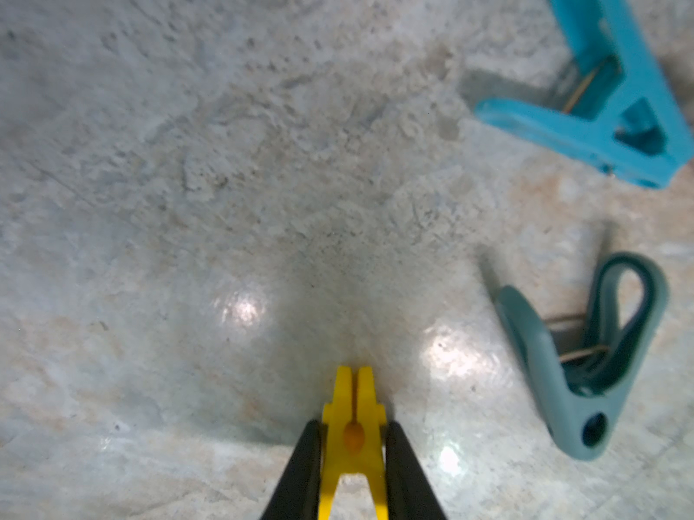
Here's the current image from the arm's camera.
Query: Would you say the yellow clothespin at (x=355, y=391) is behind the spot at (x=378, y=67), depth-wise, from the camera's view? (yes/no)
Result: yes
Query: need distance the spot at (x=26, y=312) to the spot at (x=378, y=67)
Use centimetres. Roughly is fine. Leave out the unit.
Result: 11
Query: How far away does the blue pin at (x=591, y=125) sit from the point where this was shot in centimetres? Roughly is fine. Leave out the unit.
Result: 6
